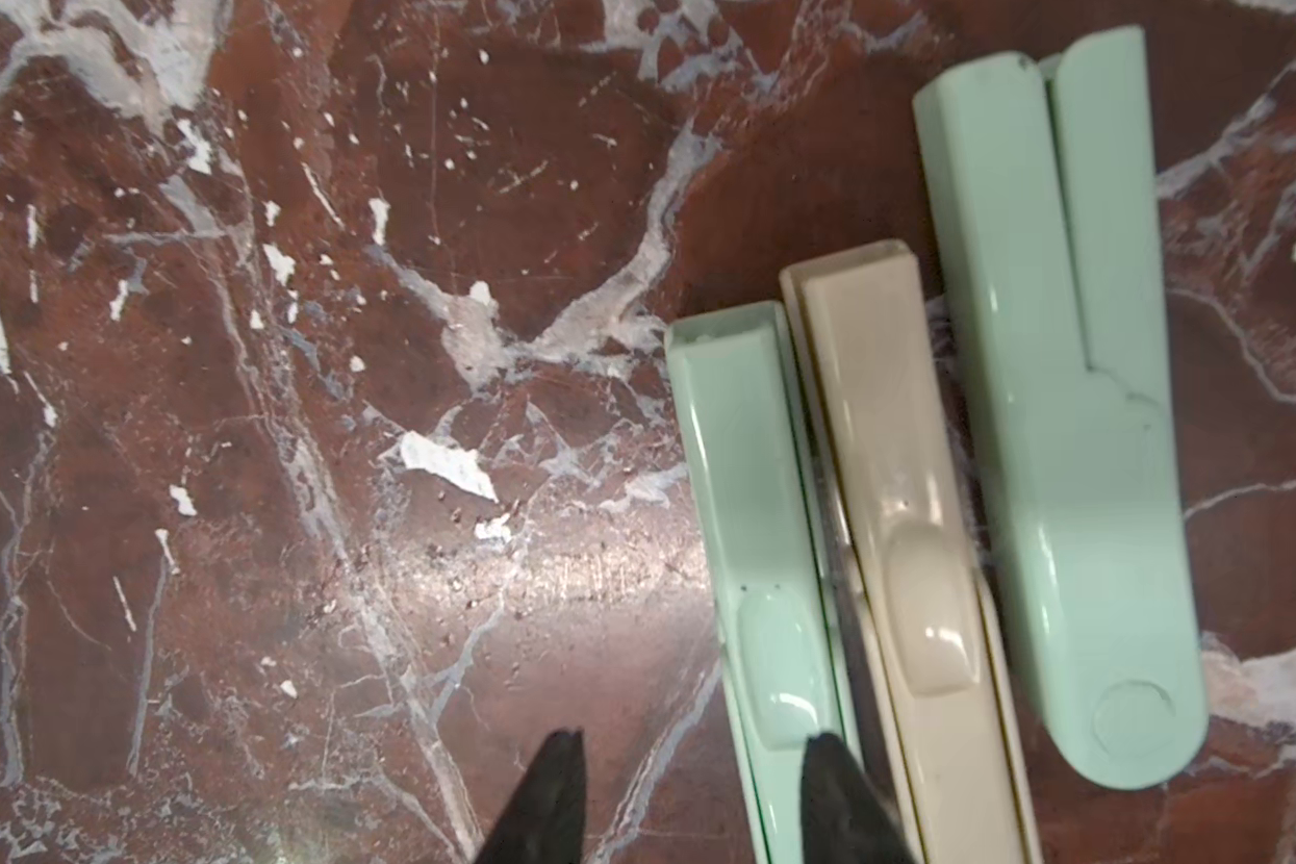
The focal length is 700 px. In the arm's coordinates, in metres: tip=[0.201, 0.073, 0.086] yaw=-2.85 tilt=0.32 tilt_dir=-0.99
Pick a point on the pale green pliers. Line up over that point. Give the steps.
Pale green pliers: pixel (765, 542)
Going straight down, the gripper lands at: (713, 588)
Error right in the image ≈ 0.010 m
Error up in the image ≈ 0.009 m
Image right, in the arm's axes = (cos(yaw), sin(yaw)) = (cos(-2.85), sin(-2.85)) = (-0.958, -0.287)
Image up, in the arm's axes = (-sin(yaw), cos(yaw)) = (0.287, -0.958)
Move = error right * image right + error up * image up = 0.010 * (-0.958, -0.287) + 0.009 * (0.287, -0.958) = (-0.007, -0.011) m
Goal = tip + move = (0.201, 0.073) + (-0.007, -0.011) = (0.194, 0.062) m
Distance to move = sqrt((-0.007)^2 + (-0.011)^2) = 0.013 m
Lined up already (within 0.02 m)? 0.013 < 0.02, so yes
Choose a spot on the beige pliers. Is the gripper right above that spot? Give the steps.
Beige pliers: pixel (909, 542)
Going straight down, the gripper lands at: (713, 588)
Error right in the image ≈ 0.039 m
Error up in the image ≈ 0.010 m
Image right, in the arm's axes = (cos(yaw), sin(yaw)) = (cos(-2.85), sin(-2.85)) = (-0.958, -0.287)
Image up, in the arm's axes = (-sin(yaw), cos(yaw)) = (0.287, -0.958)
Move = error right * image right + error up * image up = 0.039 * (-0.958, -0.287) + 0.010 * (0.287, -0.958) = (-0.034, -0.021) m
Goal = tip + move = (0.201, 0.073) + (-0.034, -0.021) = (0.167, 0.052) m
Distance to move = sqrt((-0.034)^2 + (-0.021)^2) = 0.040 m
Lined up (within 0.02 m)? 0.040 >= 0.02, so no
